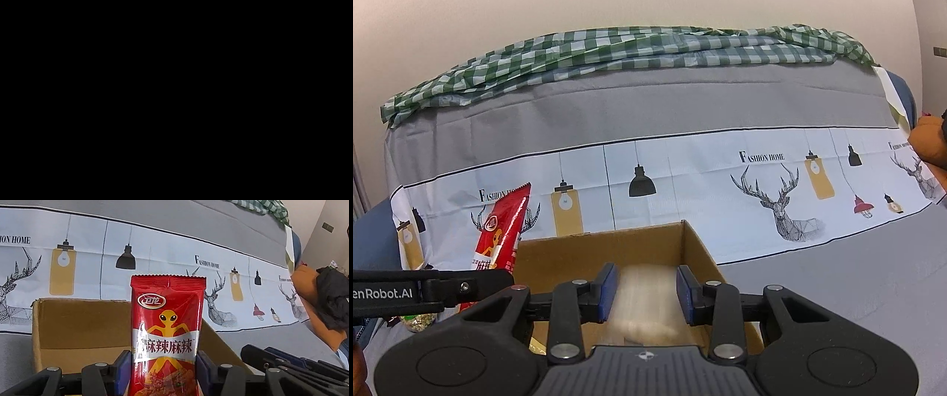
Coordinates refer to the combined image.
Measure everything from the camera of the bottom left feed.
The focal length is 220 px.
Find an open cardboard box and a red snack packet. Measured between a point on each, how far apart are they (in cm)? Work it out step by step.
Open cardboard box: at (76, 327), depth ≈ 32.7 cm
Red snack packet: at (166, 348), depth ≈ 14.6 cm
Offset in the image plane ≈ 14.1 cm
Depth offset = 32.7 - 14.6 = 18.1 cm
Distance = sqrt(offset in the image plane^2 + depth offset^2) = sqrt(14.1^2 + 18.1^2) = 22.9 cm
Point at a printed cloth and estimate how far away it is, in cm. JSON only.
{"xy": [171, 247], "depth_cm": 64.8}
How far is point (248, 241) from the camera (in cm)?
87.7
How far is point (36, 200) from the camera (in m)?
0.40
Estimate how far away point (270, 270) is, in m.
1.00
